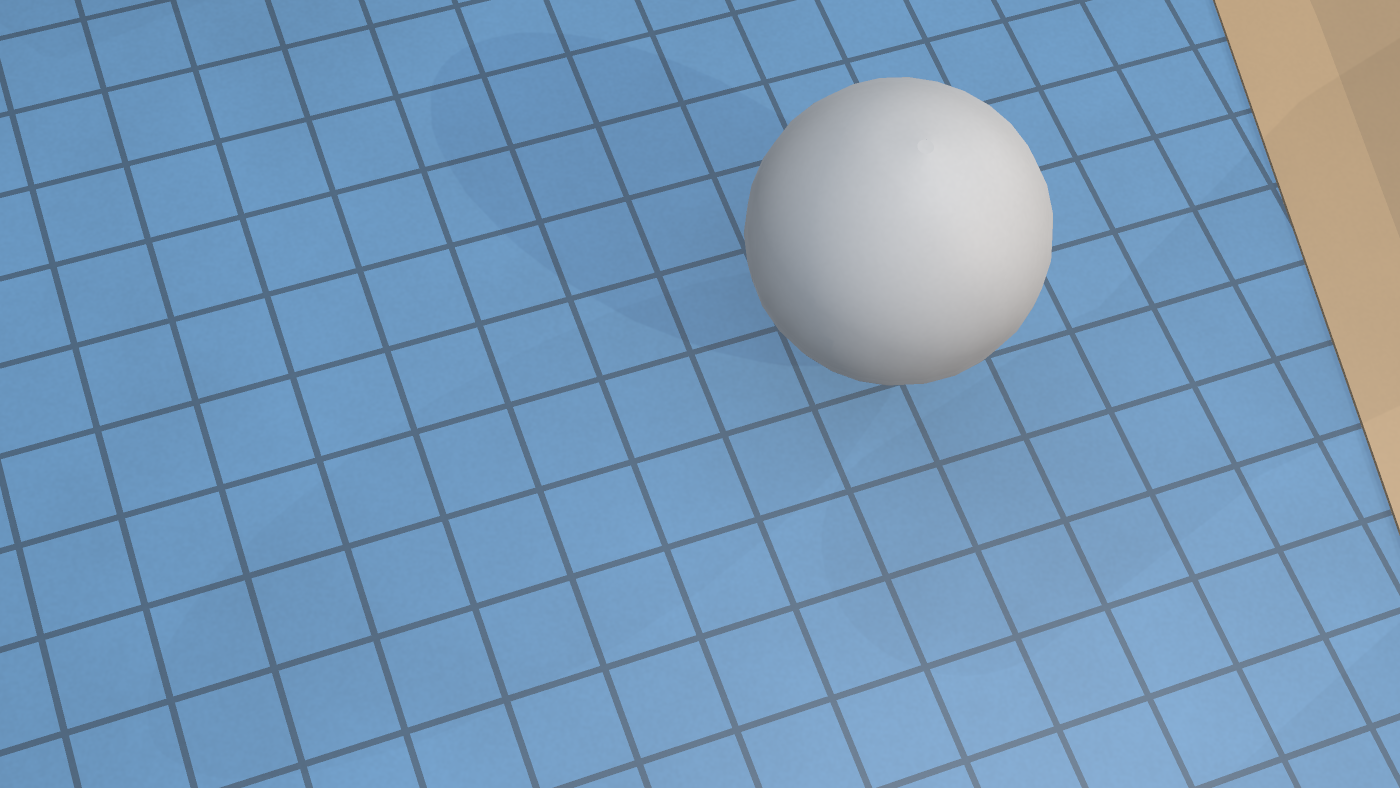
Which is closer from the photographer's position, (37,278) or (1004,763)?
(1004,763)

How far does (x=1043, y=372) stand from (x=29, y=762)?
0.159 m

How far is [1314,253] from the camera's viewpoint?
1.113 feet

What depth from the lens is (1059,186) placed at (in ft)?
1.121

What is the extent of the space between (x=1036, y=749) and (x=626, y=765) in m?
0.058

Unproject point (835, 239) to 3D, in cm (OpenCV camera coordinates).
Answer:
(1.9, -2.1, 28.9)

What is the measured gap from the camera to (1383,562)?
12.43 inches

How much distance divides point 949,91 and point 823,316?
3.7cm

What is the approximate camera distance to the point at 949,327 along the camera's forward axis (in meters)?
0.292

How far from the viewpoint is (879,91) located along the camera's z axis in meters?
0.297

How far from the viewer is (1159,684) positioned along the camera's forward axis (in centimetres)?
30.4

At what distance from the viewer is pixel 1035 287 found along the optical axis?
30.0cm

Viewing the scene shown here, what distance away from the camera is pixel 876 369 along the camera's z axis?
0.299m

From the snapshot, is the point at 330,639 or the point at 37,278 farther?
the point at 37,278

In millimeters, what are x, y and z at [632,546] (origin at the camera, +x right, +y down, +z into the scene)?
(-10, 22, 306)

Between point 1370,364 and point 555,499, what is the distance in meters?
0.130

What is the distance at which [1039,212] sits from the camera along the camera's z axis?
296 mm

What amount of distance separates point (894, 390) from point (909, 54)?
63 millimetres

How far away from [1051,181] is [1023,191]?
0.051 metres

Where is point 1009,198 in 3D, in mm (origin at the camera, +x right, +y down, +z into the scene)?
(43, -27, 291)
